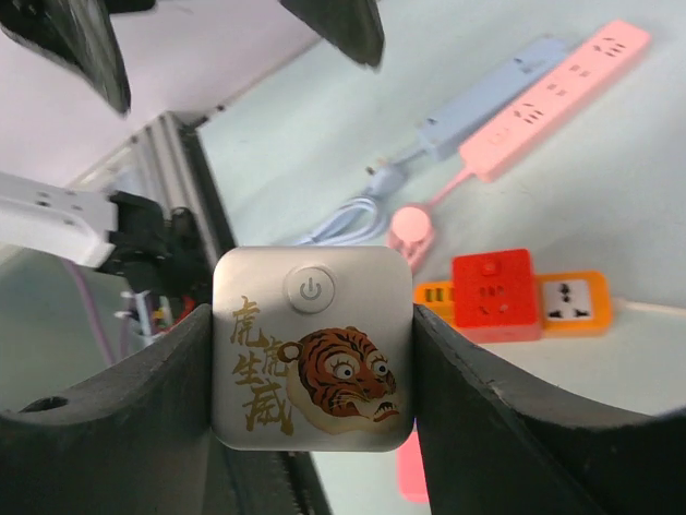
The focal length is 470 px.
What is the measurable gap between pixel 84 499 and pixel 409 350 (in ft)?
0.277

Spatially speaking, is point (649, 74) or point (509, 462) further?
point (649, 74)

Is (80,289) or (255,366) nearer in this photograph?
(255,366)

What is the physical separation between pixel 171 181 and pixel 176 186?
0.045 ft

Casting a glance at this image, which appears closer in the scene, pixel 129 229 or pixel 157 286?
pixel 129 229

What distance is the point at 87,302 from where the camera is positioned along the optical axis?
660 mm

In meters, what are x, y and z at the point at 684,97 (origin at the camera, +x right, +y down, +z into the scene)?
(0.317, -0.149, 0.453)

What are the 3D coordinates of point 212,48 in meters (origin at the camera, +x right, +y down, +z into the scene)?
(-0.195, -0.311, 0.687)

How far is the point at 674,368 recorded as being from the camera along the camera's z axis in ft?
1.240

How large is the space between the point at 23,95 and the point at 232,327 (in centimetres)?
69.7

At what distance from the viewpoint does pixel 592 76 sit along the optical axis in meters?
0.465

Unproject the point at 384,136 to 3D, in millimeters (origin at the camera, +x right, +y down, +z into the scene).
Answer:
(49, -145, 568)

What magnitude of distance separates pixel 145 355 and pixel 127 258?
41.9 cm

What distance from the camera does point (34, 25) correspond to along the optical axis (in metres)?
0.159

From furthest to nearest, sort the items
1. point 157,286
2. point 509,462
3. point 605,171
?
point 157,286, point 605,171, point 509,462

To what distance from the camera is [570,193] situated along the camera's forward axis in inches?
18.07

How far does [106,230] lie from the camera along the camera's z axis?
17.62 inches

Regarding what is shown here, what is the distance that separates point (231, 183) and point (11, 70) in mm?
325

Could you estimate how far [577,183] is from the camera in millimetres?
460

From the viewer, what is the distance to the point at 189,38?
0.660 metres

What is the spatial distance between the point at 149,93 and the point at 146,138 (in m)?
0.077

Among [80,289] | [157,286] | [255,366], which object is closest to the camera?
[255,366]

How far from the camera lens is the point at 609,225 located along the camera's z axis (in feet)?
1.429
